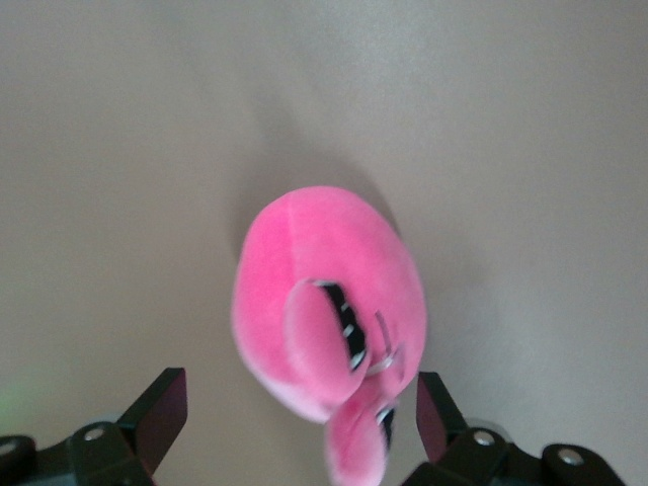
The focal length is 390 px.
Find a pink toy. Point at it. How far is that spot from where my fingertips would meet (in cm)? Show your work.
Where the fingertips would meet: at (302, 395), depth ~ 16.4 cm
Pink toy: at (329, 318), depth ~ 19.1 cm
Forward = object depth - fingertip depth = 19.1 - 16.4 = 2.7 cm
Right of the fingertips ~ 1.2 cm
Down from the fingertips ~ -2.8 cm
Distance = sqrt(forward**2 + right**2 + down**2) = sqrt(2.7**2 + 1.2**2 + (-2.8)**2) = 4.1 cm
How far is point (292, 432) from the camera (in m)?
0.415
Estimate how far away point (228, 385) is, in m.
0.412
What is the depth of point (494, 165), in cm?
32.6
